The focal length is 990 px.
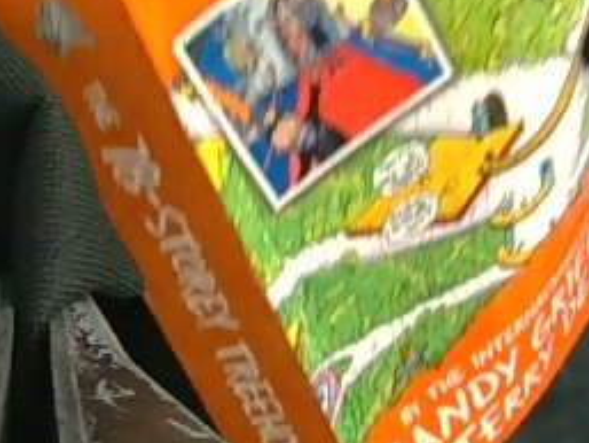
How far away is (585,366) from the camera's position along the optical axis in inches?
11.26

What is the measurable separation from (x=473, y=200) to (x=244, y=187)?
52 millimetres

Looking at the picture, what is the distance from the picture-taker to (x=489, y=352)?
0.217 meters

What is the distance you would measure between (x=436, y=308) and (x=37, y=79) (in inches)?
3.85

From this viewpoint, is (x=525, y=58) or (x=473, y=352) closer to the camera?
(x=525, y=58)

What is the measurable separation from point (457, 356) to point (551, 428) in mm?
89

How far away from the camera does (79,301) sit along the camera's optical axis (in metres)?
0.125

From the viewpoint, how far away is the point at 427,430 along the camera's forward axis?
213 mm

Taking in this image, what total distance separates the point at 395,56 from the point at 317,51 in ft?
0.050

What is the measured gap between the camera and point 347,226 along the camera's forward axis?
17.7 centimetres

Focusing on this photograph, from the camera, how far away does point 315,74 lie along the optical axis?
16.1 centimetres

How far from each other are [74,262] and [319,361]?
0.072 meters

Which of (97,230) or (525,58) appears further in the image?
(525,58)

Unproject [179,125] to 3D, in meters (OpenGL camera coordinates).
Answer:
(-0.017, 0.014, -0.149)

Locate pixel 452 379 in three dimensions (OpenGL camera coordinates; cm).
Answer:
(3.0, -3.2, -21.3)

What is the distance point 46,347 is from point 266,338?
0.222ft

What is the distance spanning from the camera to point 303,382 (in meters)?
0.185

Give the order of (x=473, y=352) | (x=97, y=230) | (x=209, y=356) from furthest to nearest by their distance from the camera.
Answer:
(x=473, y=352), (x=209, y=356), (x=97, y=230)

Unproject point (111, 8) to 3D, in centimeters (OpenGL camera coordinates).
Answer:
(-2.6, 3.0, -13.6)

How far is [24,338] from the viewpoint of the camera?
4.52 inches

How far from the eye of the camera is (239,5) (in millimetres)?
149

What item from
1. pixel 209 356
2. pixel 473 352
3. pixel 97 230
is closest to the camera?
pixel 97 230
